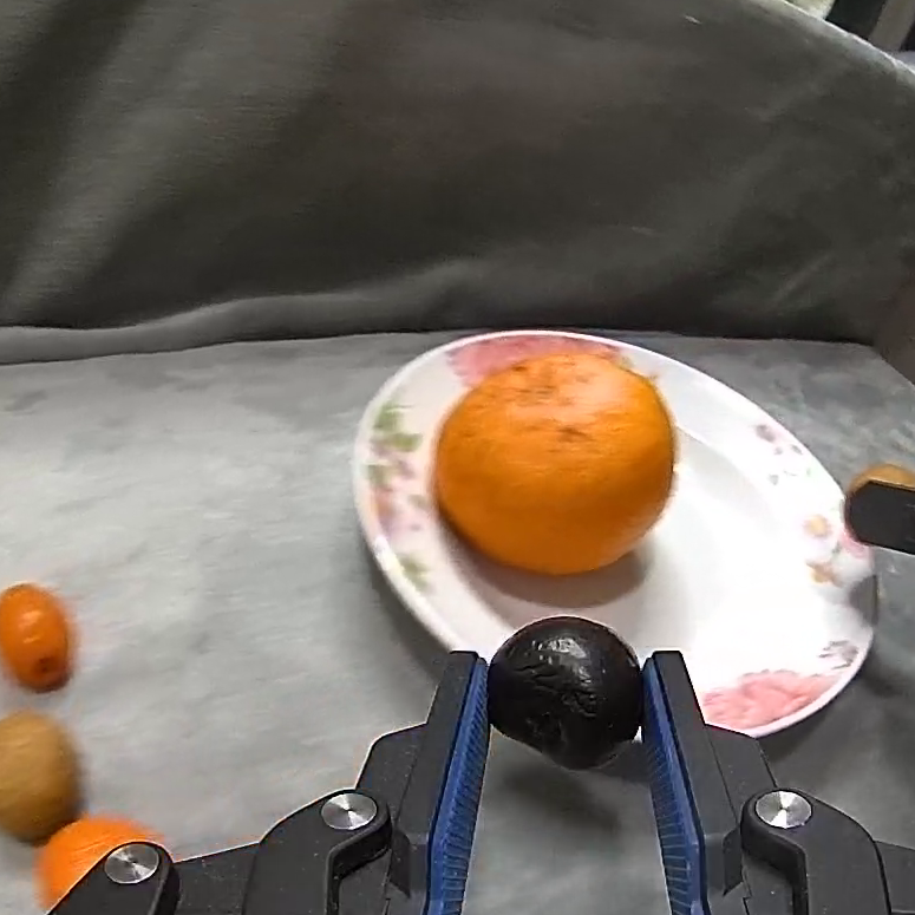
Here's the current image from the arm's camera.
To get the brown fruit @ [25, 764] more centred, should the arm rotate the camera a bit right? Answer: No
Cropping slivers off the image's lower edge, which object is lost sooner, the large orange @ [556, 455] or the dark wrinkled fruit @ [563, 684]? Answer: The dark wrinkled fruit
If the photo were rotated 180 degrees, which side of the brown fruit @ [25, 764] would the dark wrinkled fruit @ [563, 684] be on, right or left? Answer: Left
If you pan a magnifier downward starting at the photo's top edge, which of the large orange @ [556, 455] or the dark wrinkled fruit @ [563, 684] does it pass over first? Answer: The large orange
Suppose someone insists the brown fruit @ [25, 764] is not farther from the camera than the large orange @ [556, 455]. Are they wrong or right? Answer: Right
Which of the dark wrinkled fruit @ [563, 684] or the large orange @ [556, 455] could the wrist camera touch with a shorter straight move? Answer: The dark wrinkled fruit
